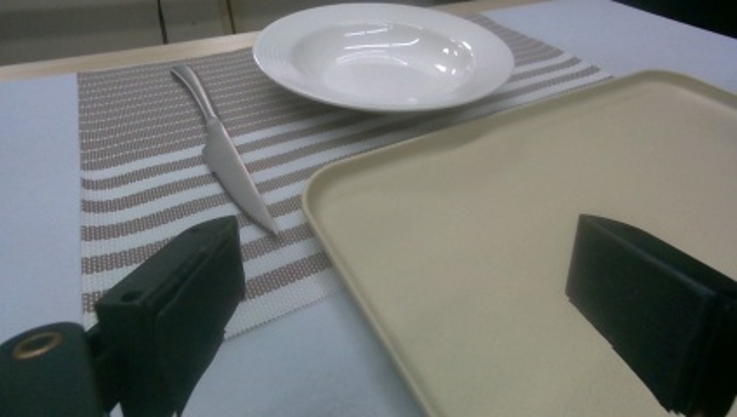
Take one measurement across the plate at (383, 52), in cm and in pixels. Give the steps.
Real span ≈ 20.3 cm
Opposite edges: (254, 58), (513, 58)
Span in pixels = 513 - 254 = 259 px
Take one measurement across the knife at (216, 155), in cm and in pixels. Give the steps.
Real span ≈ 2.1 cm
Opposite edges: (205, 161), (234, 146)
Span in pixels = sqrt((234 - 205)^2 + (161 - 146)^2) = 33 px
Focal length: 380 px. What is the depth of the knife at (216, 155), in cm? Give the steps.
Distance from the camera = focal length * real span / span in pixels = 380 * 2.1 / 33 = 24.2 cm
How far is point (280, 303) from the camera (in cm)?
17.5
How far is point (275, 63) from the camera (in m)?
0.286
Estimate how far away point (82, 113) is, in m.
0.279
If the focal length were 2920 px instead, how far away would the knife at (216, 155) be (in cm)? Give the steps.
Distance from the camera = focal length * real span / span in pixels = 2920 * 2.1 / 33 = 185.8 cm
